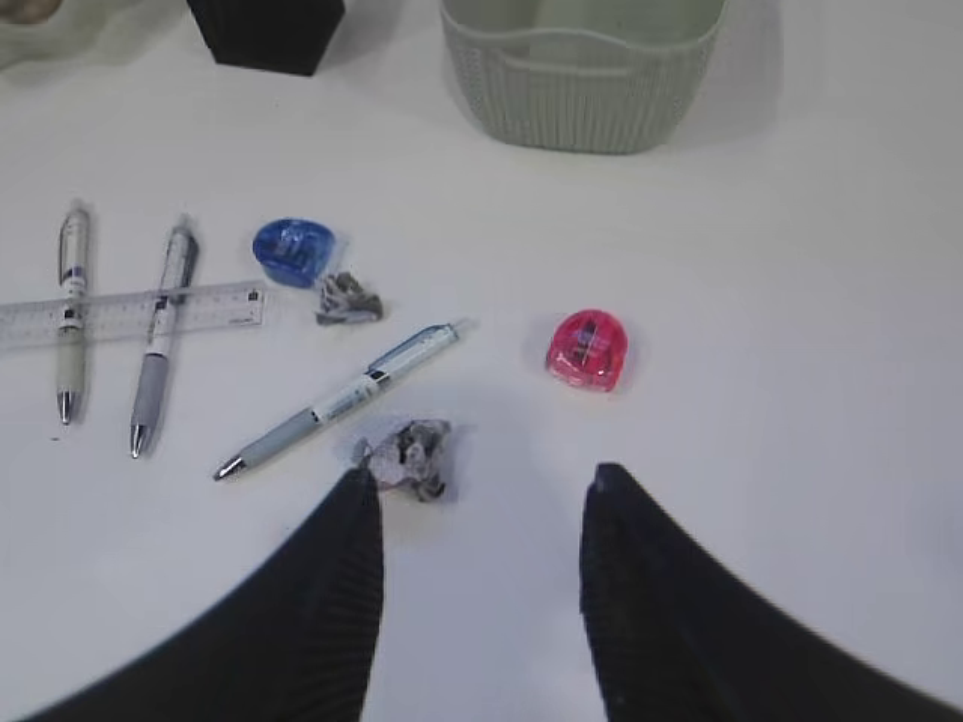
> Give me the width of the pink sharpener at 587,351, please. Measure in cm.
3.6 cm, roughly.
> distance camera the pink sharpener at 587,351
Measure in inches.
I'd estimate 14.4 in.
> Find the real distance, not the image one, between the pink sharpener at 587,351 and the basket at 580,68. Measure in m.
It comes to 0.145 m.
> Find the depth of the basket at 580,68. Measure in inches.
Depth: 14.9 in.
